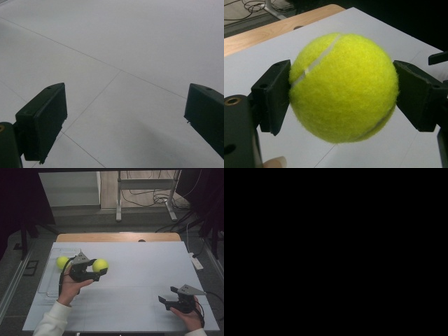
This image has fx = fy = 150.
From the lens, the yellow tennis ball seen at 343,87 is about 7.8cm away.
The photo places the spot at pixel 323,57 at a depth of 8.2cm.
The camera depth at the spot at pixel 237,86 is 27.9cm.
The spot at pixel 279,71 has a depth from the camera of 8.9cm.
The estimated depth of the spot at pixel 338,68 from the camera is 7.9cm.
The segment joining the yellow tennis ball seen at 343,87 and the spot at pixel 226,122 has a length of 5.3cm.
